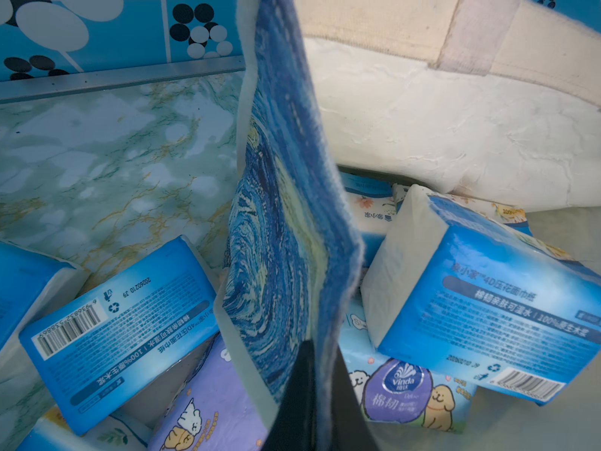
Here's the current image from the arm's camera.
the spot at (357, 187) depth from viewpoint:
208 millimeters
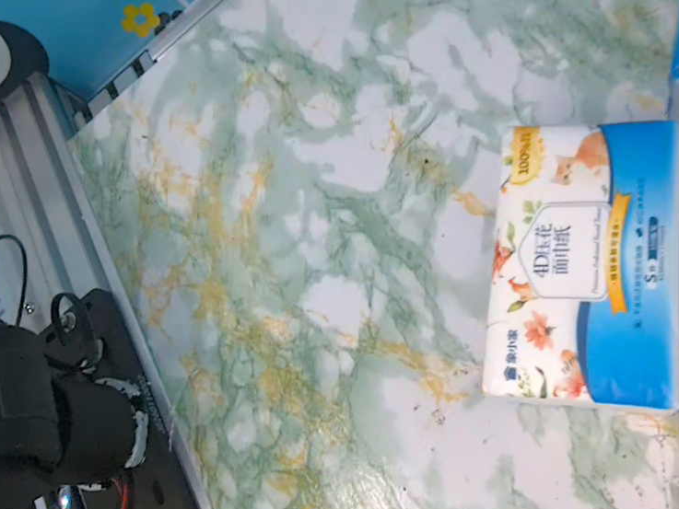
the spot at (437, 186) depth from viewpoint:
393 millimeters
